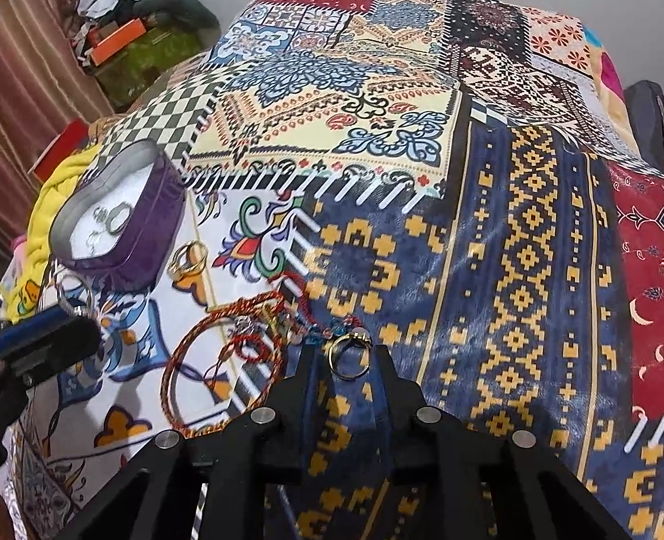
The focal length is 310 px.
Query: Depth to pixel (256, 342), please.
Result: 5.0 inches.
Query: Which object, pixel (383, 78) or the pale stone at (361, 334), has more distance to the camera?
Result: Pixel (383, 78).
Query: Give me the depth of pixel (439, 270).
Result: 4.9 inches.
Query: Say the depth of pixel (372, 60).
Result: 10.0 inches.
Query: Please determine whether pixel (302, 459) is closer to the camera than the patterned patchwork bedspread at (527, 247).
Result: Yes.
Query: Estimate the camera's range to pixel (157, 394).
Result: 4.7 inches.
